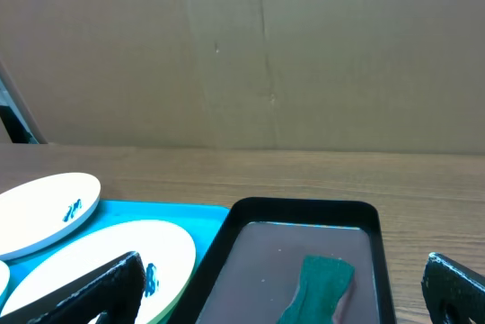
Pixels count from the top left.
In the gripper's frame, the black tray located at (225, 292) sits relative to its pointing line, up or down, at 18.0 cm down.
Compared with the fingertips, the green sponge sits off to the side by 2.9 cm to the right.
I need to move sideways to line up with the black tray, and the move is 6.0 cm to the left.
